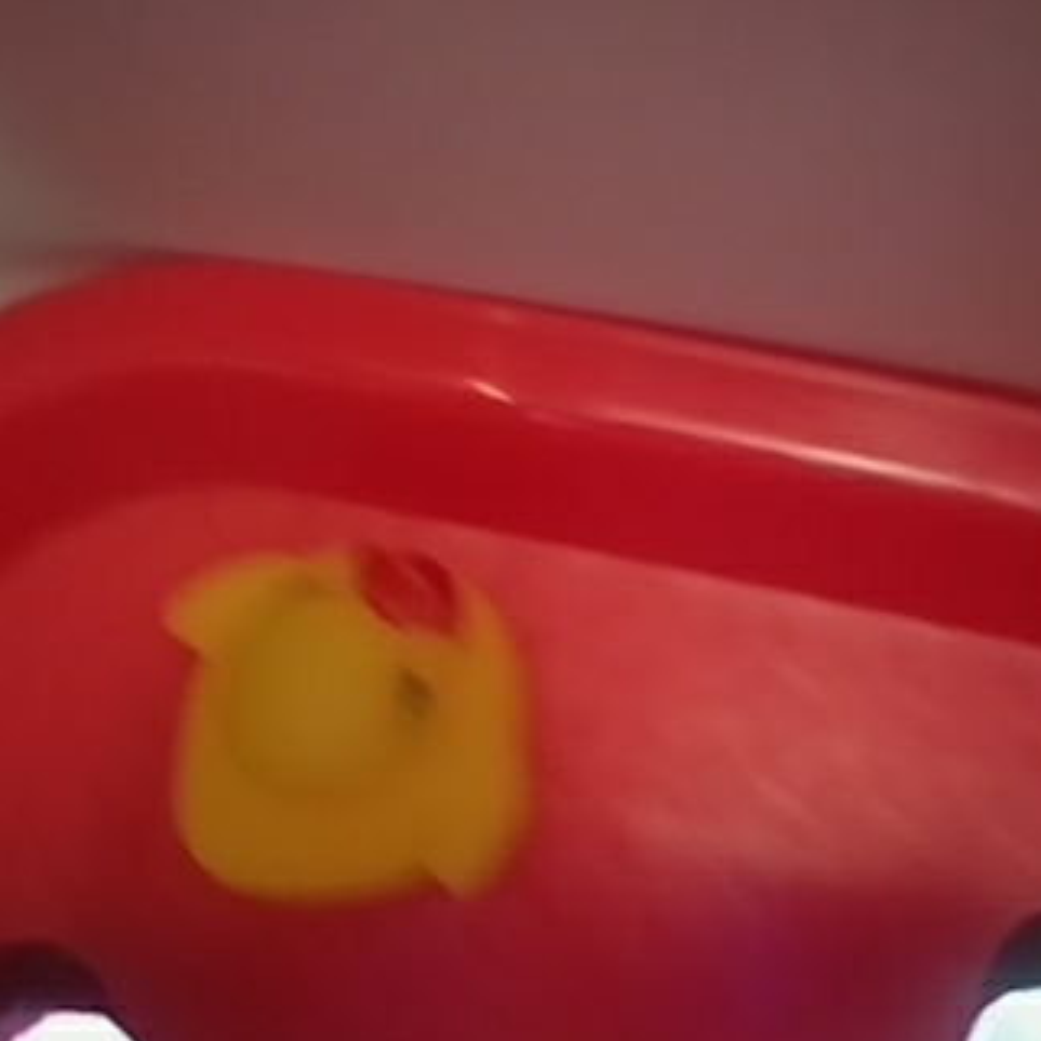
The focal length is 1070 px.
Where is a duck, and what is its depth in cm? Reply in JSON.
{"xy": [345, 731], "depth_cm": 11.3}
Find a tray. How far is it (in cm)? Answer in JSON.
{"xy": [893, 488], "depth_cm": 10.6}
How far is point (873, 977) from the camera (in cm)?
11.0
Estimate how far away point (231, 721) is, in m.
0.115
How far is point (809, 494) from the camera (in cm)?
10.9
